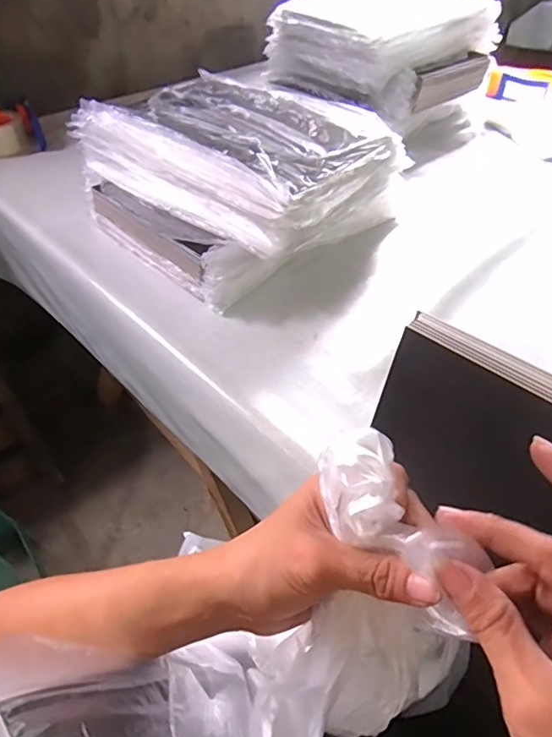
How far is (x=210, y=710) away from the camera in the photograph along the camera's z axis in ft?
0.897

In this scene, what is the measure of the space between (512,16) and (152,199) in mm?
2156

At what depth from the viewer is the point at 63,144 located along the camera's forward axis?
3.178 feet

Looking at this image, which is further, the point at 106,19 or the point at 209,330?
the point at 106,19

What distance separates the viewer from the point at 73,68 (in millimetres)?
1117

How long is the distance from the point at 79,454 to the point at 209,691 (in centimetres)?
122.3

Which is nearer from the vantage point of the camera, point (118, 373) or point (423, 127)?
point (118, 373)

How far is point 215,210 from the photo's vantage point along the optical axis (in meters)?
0.630

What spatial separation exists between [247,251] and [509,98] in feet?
3.002

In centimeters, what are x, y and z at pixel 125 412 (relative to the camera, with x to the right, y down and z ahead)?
(-42.5, 12.5, 138.7)

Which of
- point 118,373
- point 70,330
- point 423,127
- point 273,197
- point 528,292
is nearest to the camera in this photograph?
point 273,197

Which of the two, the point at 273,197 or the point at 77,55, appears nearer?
the point at 273,197

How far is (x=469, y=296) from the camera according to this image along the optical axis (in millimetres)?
659

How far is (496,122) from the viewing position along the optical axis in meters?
1.077

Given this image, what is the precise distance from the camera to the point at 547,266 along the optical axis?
71.3 centimetres

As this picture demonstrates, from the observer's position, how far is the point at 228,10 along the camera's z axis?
4.155 ft

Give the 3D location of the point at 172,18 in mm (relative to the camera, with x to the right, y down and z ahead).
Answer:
(-250, -847, 1184)

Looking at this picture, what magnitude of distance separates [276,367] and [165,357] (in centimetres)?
13.8

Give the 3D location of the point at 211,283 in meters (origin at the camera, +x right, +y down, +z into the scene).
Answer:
(-0.078, -0.103, 0.593)

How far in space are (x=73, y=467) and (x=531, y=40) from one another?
7.869ft

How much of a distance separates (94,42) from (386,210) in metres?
0.841

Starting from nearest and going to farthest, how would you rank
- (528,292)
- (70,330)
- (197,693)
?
(197,693) → (528,292) → (70,330)

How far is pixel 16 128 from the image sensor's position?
2.982 ft
